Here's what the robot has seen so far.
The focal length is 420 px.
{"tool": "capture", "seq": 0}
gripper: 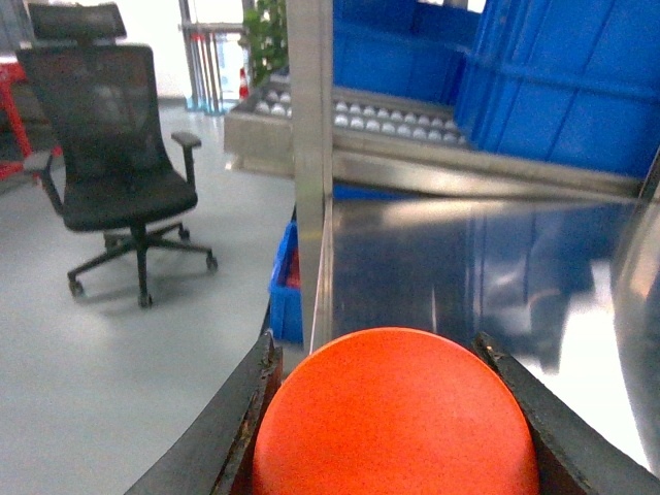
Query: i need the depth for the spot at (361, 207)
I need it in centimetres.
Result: Its depth is about 69.8 centimeters.
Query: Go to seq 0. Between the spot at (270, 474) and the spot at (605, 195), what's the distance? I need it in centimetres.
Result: Roughly 86.7 centimeters.
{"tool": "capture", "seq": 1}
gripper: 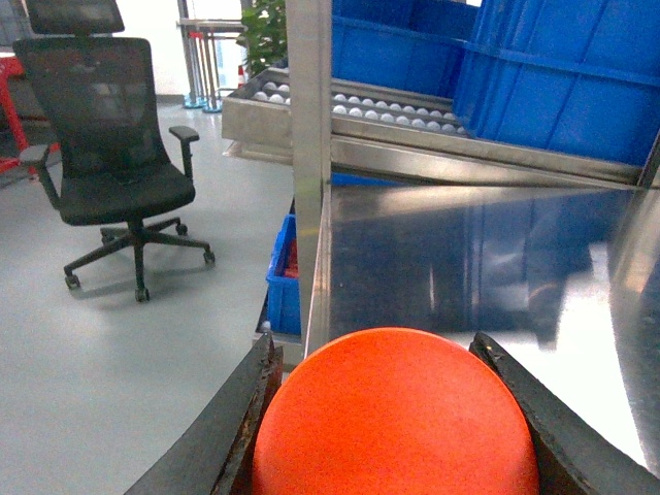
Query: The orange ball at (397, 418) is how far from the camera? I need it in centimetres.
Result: It's about 6.4 centimeters away.
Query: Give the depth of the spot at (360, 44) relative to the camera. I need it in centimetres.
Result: Its depth is about 111.9 centimeters.
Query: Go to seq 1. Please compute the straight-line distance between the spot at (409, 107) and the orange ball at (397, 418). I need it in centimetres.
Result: That's roughly 112.2 centimeters.
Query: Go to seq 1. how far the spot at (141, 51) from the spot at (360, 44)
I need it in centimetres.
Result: Roughly 111.4 centimeters in a straight line.
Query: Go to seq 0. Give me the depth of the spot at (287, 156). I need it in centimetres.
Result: About 74.9 centimeters.
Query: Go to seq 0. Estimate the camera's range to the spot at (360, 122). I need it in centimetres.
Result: Maybe 94.6 centimeters.
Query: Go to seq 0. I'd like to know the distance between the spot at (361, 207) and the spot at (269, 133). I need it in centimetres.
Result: Somewhere around 21.1 centimeters.
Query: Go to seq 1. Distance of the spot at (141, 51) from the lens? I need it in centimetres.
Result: Estimated at 172.7 centimeters.
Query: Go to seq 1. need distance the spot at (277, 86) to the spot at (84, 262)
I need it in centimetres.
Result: Just about 128.0 centimeters.
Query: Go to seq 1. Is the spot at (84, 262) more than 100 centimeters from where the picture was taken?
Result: yep
